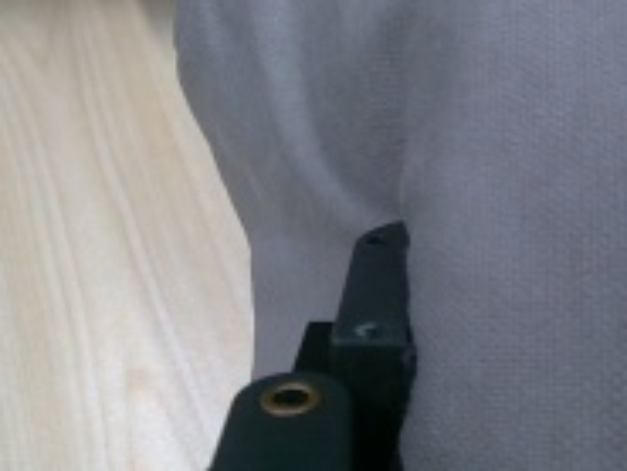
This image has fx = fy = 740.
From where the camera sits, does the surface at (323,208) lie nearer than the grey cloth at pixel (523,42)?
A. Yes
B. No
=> B
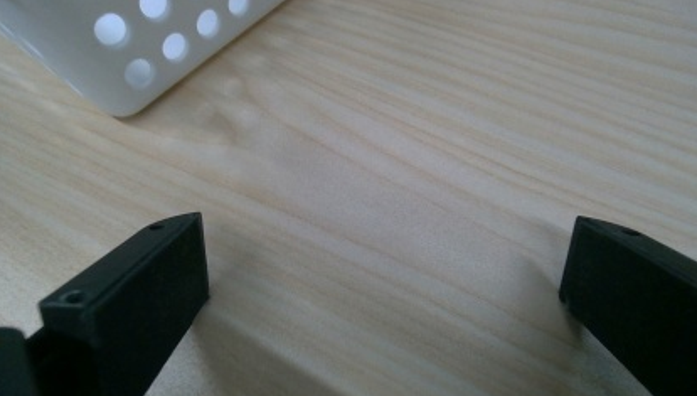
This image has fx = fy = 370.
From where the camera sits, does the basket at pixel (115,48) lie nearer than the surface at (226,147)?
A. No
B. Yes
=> B
